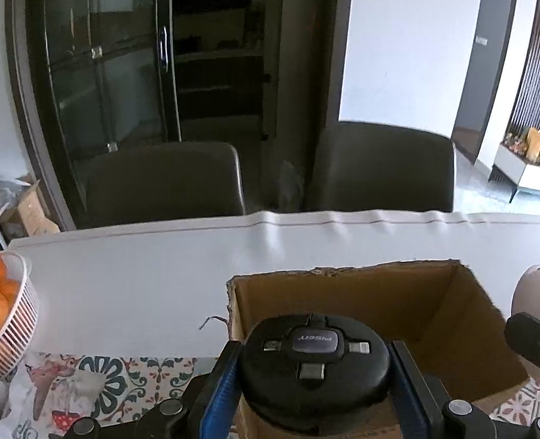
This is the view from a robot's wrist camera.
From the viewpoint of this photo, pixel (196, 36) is 2699 mm away.
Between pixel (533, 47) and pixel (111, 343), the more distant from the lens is pixel (533, 47).
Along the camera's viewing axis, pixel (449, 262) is 270 mm out.
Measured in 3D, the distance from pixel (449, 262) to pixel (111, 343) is 436 mm.
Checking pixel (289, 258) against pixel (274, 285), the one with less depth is pixel (274, 285).
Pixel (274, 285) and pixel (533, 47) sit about 2840 mm from each other.
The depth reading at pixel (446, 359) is 275 mm.
